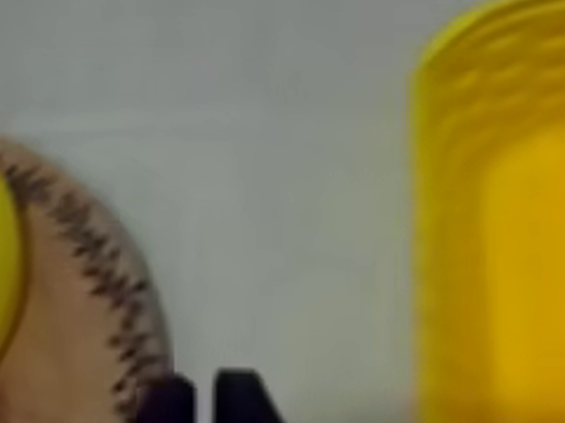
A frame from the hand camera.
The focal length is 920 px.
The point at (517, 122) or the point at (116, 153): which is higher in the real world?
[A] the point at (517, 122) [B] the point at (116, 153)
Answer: A
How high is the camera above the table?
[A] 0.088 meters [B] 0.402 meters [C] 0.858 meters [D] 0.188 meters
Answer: B
